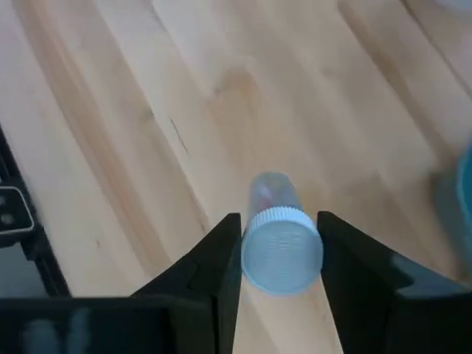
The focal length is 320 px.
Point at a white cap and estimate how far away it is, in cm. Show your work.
Location: (281, 245)
Edge pixels: (282, 206), (282, 294)
Apparent size = 294 - 206 = 88 px
Real size: about 2.6 cm
Depth = focal length * real size / apparent size = 320 * 2.6 / 88 = 9.5 cm
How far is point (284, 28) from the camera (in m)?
0.267
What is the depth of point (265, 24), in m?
0.271
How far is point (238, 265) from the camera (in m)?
0.090
